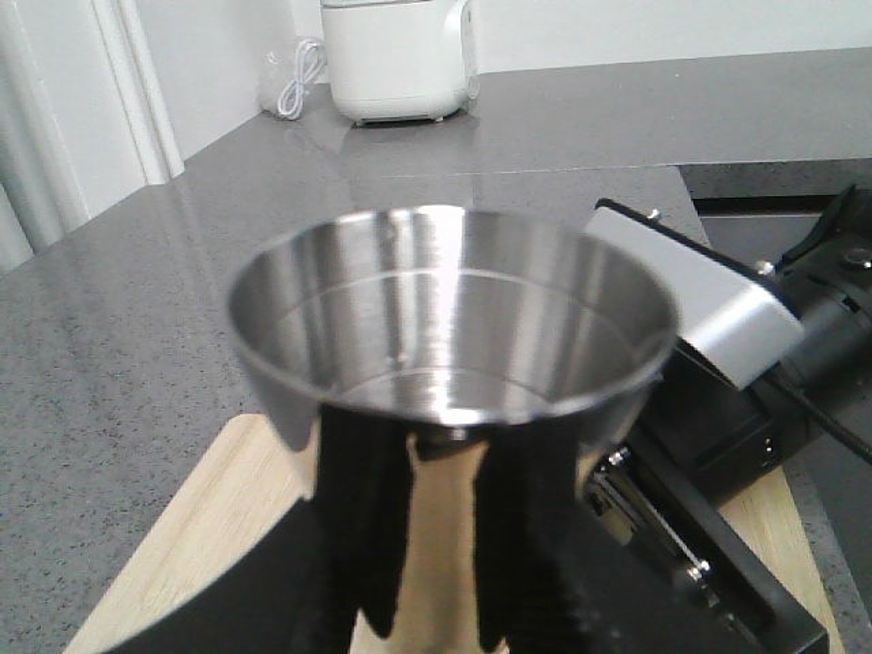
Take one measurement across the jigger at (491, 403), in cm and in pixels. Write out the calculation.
Physical size ≈ 5.2 cm
Edge pixels: (304, 479), (675, 329)
Size in pixels = sqrt((675 - 304)^2 + (479 - 329)^2) = 400 px
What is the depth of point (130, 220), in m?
0.731
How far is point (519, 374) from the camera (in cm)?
12.4
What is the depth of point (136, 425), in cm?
40.4
